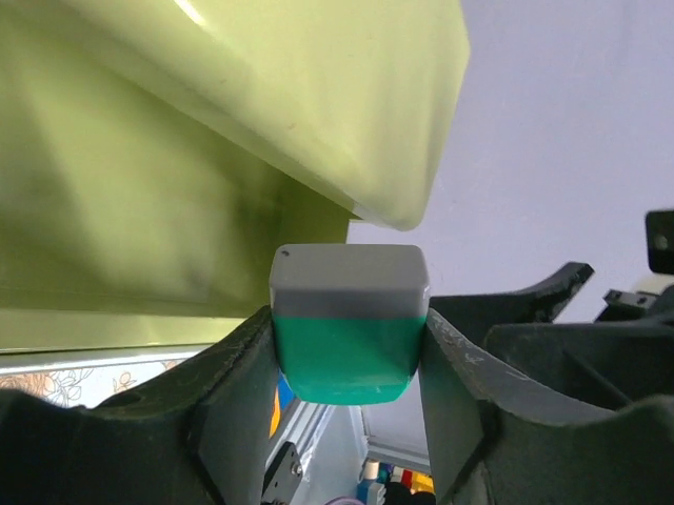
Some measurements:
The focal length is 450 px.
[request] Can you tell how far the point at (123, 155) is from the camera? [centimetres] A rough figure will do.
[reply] 21 centimetres
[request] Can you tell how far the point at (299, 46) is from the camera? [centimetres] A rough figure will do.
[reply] 14 centimetres
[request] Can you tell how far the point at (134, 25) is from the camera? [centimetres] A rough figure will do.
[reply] 10 centimetres
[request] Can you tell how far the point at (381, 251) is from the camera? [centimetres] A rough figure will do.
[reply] 13 centimetres
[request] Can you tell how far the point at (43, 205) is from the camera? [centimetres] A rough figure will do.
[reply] 18 centimetres
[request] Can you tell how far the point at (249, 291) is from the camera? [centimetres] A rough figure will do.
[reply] 31 centimetres
